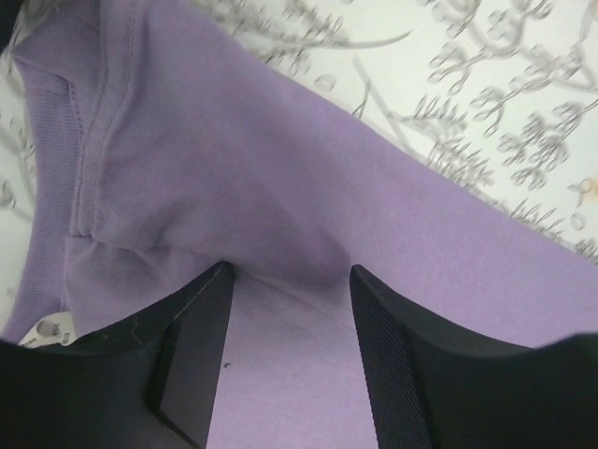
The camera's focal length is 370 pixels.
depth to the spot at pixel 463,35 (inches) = 5.3
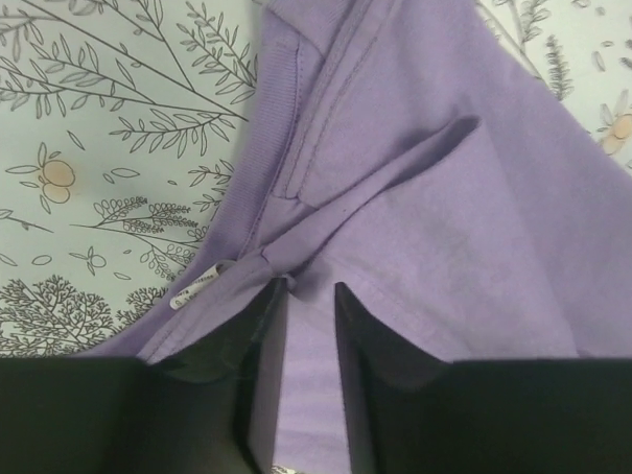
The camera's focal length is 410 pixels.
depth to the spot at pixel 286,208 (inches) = 5.9
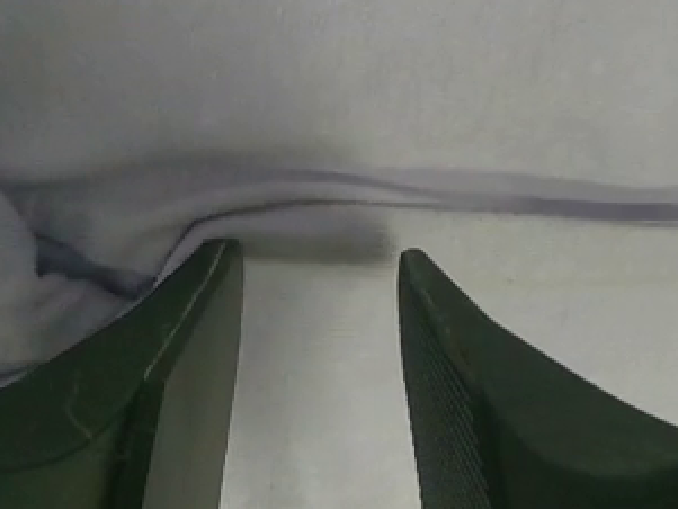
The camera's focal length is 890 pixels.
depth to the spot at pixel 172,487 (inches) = 3.5
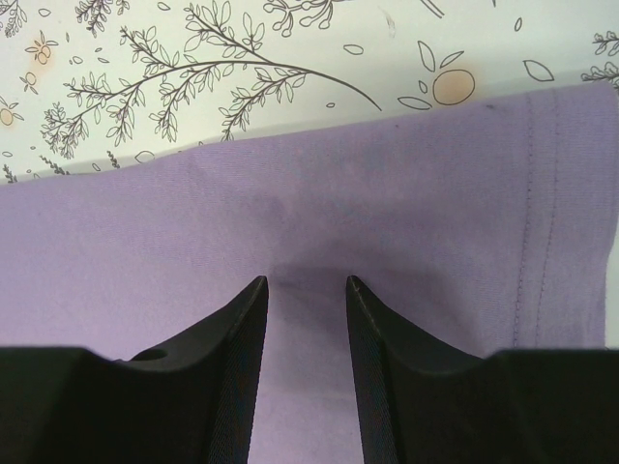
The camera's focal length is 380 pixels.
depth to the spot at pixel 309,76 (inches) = 5.3
